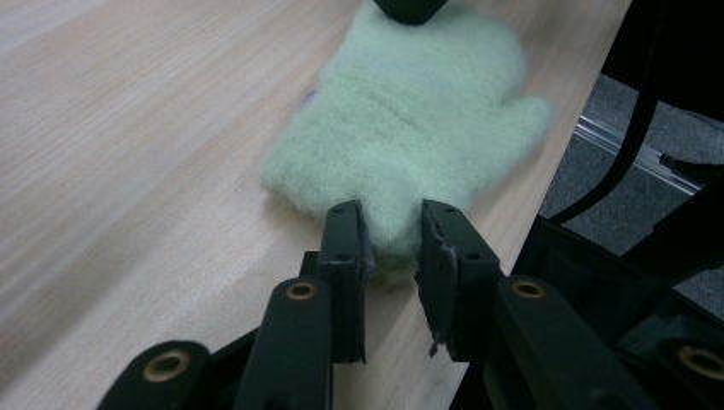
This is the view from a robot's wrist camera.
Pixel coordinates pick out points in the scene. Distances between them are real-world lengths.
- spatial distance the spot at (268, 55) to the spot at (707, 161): 133.2 cm
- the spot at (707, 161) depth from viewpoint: 102.3 cm
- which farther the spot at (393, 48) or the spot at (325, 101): the spot at (393, 48)
